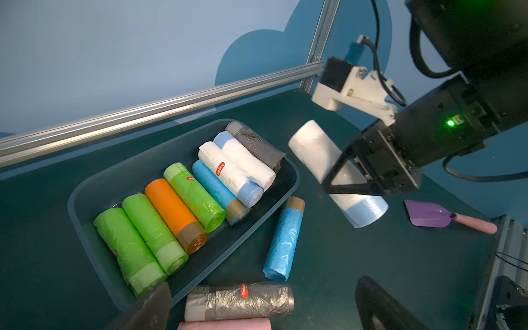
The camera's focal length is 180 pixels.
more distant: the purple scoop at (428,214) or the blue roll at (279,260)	The purple scoop.
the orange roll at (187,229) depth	299 millimeters.
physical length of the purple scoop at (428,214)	119 millimeters.
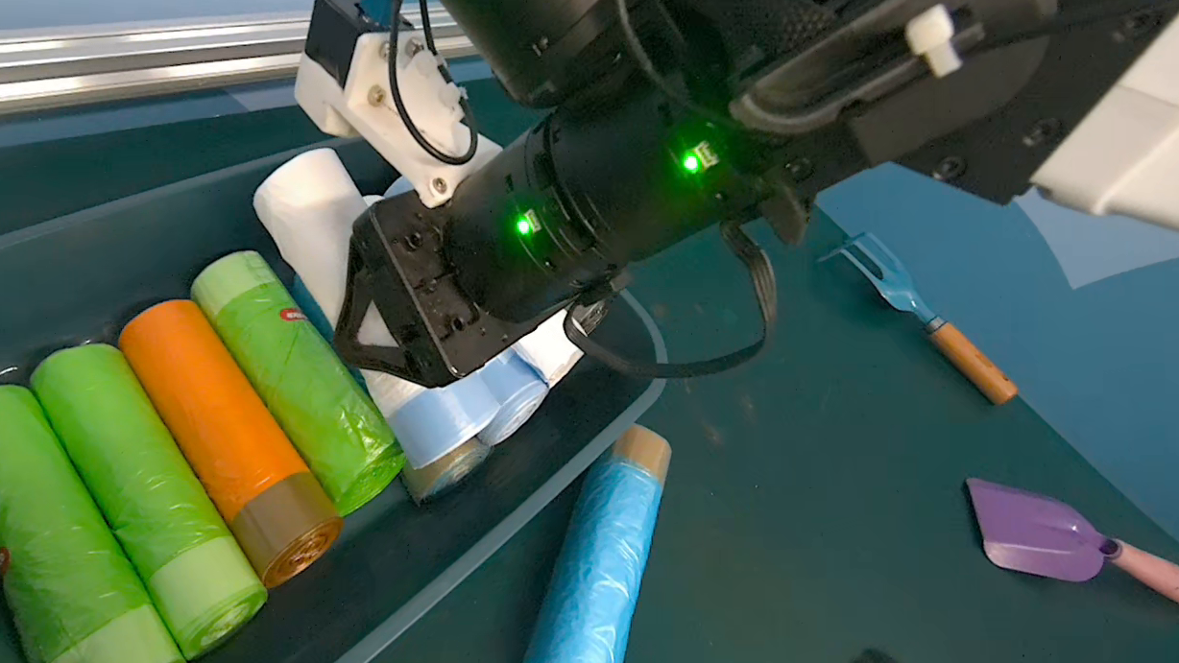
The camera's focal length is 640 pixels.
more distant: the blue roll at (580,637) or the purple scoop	The purple scoop.
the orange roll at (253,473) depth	296 millimeters.
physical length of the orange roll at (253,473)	144 millimeters.
